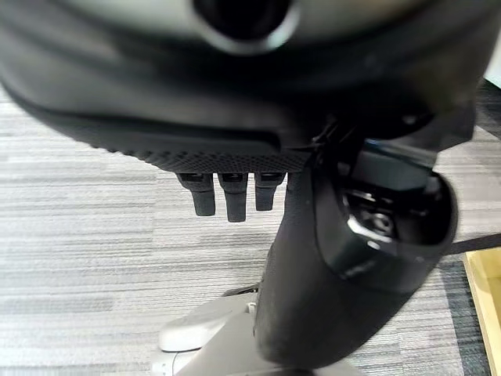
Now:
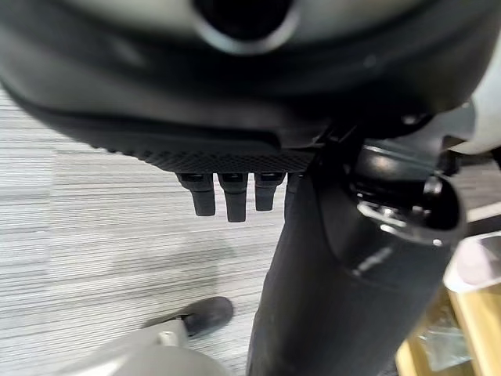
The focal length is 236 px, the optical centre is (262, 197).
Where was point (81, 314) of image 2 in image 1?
[175, 277]
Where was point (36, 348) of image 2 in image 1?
[141, 301]
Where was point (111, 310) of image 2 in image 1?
[198, 277]
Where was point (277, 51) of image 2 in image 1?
on the gripper
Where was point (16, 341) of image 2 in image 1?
[127, 294]
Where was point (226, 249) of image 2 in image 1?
hidden
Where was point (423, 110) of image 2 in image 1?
on the gripper
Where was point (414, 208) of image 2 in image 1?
on the gripper
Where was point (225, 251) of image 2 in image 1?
hidden
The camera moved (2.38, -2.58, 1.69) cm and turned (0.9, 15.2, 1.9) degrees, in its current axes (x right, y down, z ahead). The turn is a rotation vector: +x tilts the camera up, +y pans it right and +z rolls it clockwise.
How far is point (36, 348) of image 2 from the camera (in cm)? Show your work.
Same point in image 1: (141, 301)
Lens distortion: too large to triangulate
Estimated depth ≈ 45.8 cm
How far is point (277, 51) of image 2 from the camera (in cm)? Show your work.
Same point in image 1: it moves with the camera, so can't triangulate
Estimated depth ≈ 4.5 cm
